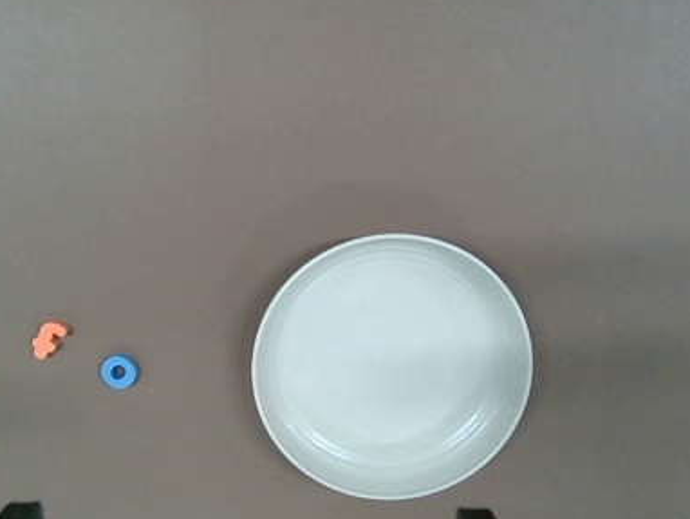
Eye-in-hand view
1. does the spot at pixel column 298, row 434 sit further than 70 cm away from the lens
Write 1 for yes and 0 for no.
0
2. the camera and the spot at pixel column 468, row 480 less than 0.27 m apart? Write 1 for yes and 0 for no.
0
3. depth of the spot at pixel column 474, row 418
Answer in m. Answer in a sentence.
The spot at pixel column 474, row 418 has a depth from the camera of 0.521 m.
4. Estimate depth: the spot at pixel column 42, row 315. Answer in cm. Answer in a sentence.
The spot at pixel column 42, row 315 appears at a camera distance of 49.7 cm.
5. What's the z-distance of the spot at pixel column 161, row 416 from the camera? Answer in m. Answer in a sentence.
The spot at pixel column 161, row 416 appears at a camera distance of 0.517 m.
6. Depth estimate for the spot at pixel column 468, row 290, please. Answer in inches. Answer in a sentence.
The spot at pixel column 468, row 290 has a depth from the camera of 19.8 in.
